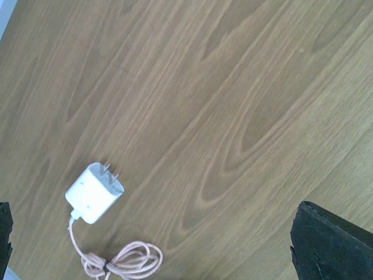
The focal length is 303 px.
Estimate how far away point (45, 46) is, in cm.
33.1
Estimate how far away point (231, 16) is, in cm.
25.9
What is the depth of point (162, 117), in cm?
28.8
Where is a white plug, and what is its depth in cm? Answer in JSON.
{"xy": [94, 192], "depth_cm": 28.9}
